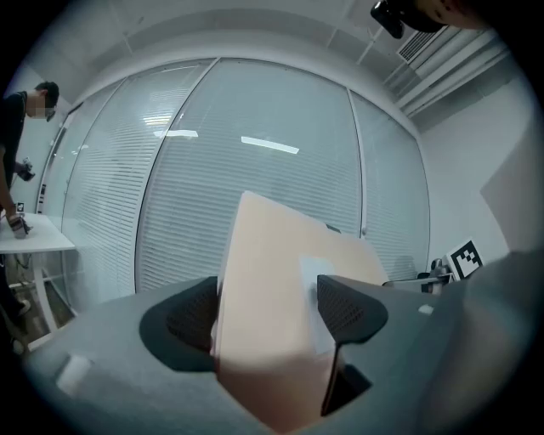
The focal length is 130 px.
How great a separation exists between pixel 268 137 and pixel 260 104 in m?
0.248

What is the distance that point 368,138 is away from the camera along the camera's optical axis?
27.07 inches

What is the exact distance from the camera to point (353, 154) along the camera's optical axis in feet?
2.113

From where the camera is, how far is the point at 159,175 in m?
0.466

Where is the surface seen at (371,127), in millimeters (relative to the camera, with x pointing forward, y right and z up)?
(715, 758, 684)

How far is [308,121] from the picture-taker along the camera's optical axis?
618 millimetres

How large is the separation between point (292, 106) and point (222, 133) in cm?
44.6

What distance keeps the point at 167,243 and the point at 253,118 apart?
28.50 inches

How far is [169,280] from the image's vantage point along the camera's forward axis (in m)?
0.433

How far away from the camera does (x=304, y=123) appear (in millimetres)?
611

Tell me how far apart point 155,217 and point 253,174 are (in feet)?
1.582

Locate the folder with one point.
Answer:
[272, 298]

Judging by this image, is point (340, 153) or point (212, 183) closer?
point (212, 183)

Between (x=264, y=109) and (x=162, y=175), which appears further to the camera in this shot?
(x=264, y=109)

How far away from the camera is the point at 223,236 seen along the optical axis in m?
0.495

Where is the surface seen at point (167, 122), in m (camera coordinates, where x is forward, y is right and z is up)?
(0.479, -0.564, 0.504)

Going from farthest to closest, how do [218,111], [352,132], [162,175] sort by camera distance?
[352,132], [218,111], [162,175]

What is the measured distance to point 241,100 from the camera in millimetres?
565
